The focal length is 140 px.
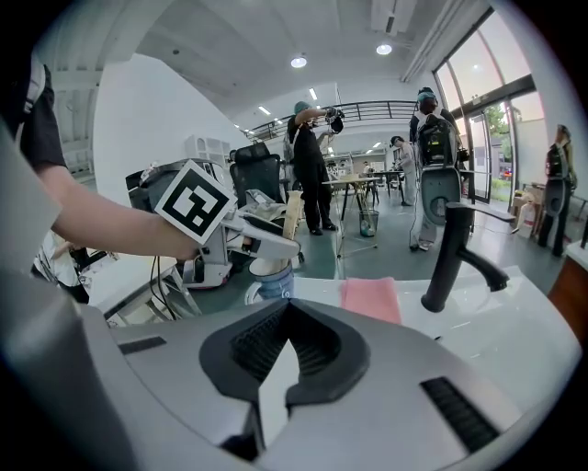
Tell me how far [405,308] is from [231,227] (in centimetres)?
30.4

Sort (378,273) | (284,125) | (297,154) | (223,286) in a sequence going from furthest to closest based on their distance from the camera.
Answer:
(284,125) → (297,154) → (223,286) → (378,273)

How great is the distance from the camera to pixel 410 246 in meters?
1.128

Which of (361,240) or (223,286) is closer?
(223,286)

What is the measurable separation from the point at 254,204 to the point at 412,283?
1.216 metres

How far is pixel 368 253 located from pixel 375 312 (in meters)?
1.153

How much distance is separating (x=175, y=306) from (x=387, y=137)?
7381 mm

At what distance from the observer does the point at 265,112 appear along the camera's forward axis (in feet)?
15.271

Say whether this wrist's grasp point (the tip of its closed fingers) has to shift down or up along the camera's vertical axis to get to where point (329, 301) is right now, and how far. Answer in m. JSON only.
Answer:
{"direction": "down", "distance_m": 0.080}

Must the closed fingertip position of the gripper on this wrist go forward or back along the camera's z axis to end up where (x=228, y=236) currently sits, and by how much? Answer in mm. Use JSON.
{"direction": "forward", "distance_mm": 61}

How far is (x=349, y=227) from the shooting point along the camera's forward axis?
5.987 ft

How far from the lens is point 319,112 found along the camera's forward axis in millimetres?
1133

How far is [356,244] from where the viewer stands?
139.3 cm

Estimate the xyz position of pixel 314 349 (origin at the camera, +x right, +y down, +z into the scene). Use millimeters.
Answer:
(14, 77, 74)

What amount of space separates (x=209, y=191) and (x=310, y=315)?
14.4 centimetres

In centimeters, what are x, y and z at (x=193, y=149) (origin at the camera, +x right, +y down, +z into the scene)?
(-173.4, -143.5, 189.6)

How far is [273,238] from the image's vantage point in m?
0.200

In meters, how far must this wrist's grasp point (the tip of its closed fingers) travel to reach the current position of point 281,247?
0.105

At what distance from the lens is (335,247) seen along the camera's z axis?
140.6cm

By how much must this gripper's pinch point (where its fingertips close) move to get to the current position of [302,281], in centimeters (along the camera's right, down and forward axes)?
(2.9, 6.2, 20.1)

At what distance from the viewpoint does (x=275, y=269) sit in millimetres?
237

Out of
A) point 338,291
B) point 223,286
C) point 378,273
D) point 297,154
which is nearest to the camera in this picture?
point 338,291

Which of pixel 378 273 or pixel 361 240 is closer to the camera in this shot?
pixel 378 273

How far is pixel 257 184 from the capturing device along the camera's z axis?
1.297 m

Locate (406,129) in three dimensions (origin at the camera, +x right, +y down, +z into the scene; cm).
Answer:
(421.5, -382.3, 357.8)

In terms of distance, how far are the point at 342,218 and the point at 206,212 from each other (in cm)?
223.1
